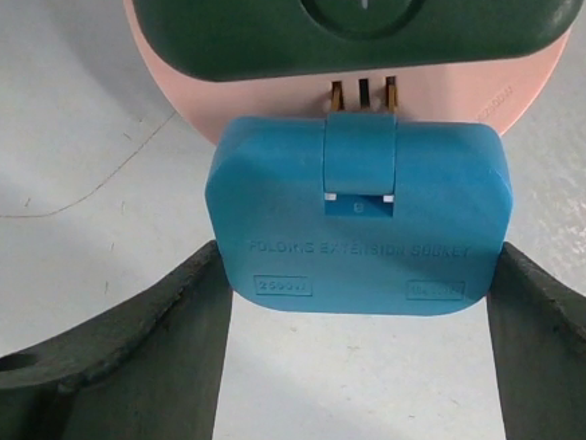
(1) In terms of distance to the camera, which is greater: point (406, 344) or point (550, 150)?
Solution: point (406, 344)
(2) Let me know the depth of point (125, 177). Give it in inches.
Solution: 7.4 in
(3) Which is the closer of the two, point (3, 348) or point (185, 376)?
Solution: point (185, 376)
